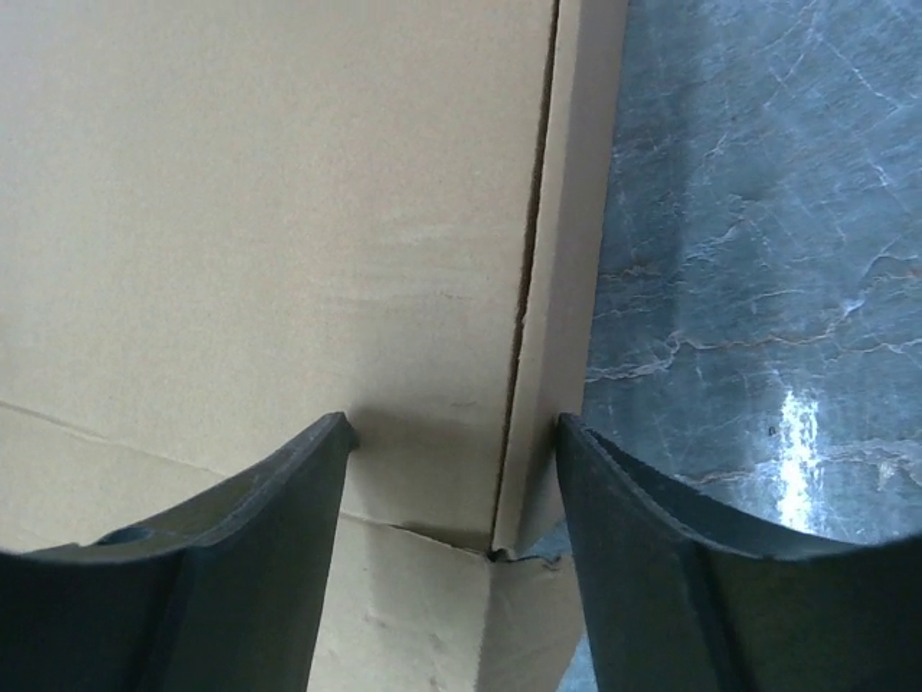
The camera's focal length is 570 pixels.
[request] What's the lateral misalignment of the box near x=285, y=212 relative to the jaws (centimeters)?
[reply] left 4.6 cm
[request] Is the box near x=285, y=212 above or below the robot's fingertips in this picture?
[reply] above
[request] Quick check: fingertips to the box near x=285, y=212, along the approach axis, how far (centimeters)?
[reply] 5.1 cm
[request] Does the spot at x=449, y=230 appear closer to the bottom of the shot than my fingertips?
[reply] no
